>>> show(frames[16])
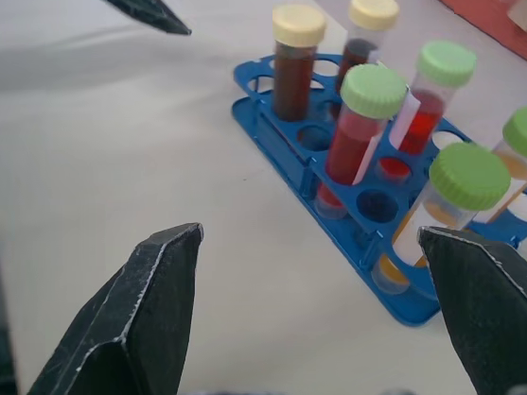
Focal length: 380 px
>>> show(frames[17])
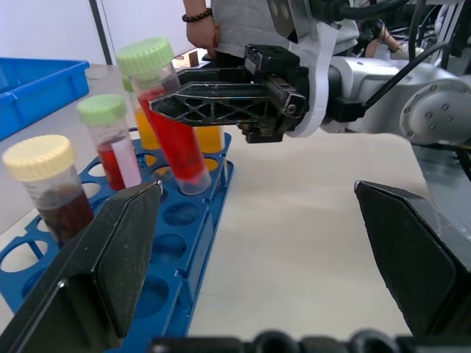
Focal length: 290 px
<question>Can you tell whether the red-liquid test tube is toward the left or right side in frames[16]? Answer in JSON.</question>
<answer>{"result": "right"}</answer>
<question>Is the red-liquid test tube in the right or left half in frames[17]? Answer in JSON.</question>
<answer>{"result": "left"}</answer>
